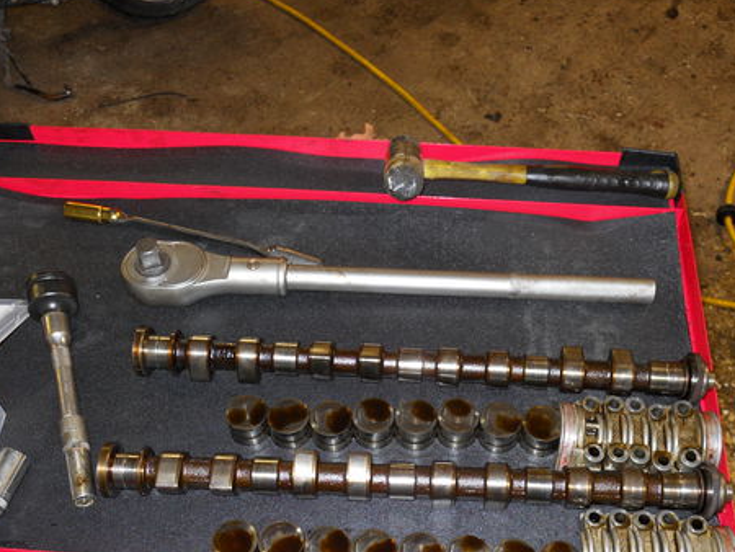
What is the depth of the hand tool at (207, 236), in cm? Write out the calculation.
Edge pixels: (63, 207), (319, 259)
Actual size across the line of sight ≈ 22.0 cm
Apparent size = sqrt((319 - 63)^2 + (259 - 207)^2) = 261 px
Focal length ≈ 850 px
Depth = focal length * actual size / apparent size = 850 * 22.0 / 261 = 71.6 cm
